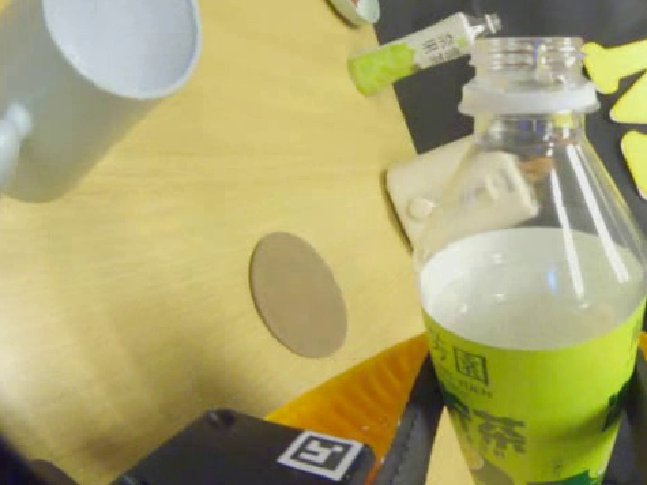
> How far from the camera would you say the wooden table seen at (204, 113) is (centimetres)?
Looks like 32.5 centimetres.
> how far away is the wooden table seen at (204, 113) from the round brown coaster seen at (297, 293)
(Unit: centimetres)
17.3 centimetres
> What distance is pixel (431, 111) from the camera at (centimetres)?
Pixel (431, 111) sits about 73.4 centimetres away.
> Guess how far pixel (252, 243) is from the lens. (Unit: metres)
Roughly 0.339 metres from the viewpoint.
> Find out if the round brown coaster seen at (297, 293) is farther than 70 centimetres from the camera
No.
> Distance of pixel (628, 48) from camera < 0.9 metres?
Yes.
